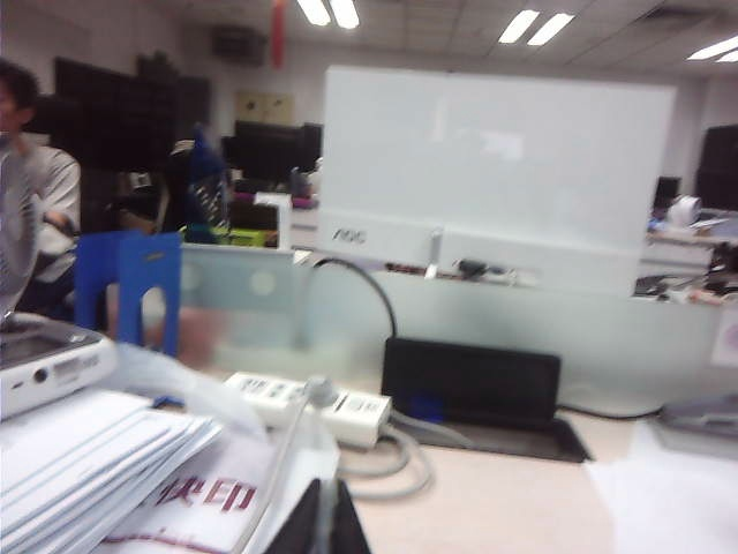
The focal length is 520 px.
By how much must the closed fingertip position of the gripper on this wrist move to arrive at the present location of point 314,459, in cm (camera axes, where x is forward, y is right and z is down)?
(39.3, -5.1, 13.1)

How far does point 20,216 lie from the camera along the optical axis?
667mm

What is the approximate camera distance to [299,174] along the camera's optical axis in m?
4.215

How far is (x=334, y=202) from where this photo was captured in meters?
0.938

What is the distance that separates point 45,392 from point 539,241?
68.4cm

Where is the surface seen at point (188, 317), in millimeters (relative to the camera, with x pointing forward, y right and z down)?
(738, -267, 56)

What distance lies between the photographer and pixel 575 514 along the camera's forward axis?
488 millimetres

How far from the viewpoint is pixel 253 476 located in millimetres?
446

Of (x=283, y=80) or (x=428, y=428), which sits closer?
(x=428, y=428)

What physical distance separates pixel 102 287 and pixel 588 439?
59.7 cm

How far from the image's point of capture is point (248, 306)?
731 millimetres

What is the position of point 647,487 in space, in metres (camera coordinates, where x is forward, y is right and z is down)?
(0.543, 0.277, 0.216)

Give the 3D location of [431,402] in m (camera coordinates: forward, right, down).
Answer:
(0.693, 0.070, 0.164)

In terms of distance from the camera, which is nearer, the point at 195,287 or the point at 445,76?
the point at 195,287

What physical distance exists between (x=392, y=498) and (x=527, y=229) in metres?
0.503

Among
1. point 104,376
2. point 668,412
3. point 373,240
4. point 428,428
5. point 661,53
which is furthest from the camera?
point 661,53

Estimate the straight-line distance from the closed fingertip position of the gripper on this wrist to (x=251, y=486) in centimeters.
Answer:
37.8

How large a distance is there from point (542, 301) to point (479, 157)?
27.5 centimetres

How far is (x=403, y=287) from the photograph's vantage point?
71.0 cm

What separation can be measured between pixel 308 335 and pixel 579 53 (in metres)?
5.572

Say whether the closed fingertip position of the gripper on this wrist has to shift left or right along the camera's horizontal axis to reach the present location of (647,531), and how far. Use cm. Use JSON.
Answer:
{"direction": "right", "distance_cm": 25.0}

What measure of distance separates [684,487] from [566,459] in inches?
4.61

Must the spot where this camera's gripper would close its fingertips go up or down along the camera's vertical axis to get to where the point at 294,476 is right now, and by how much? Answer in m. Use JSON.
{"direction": "down", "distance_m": 0.134}

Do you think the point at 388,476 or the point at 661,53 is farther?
the point at 661,53

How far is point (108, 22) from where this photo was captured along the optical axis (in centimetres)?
419.1

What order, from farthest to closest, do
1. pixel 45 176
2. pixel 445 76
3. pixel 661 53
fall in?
1. pixel 661 53
2. pixel 45 176
3. pixel 445 76

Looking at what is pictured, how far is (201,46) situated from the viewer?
5.119m
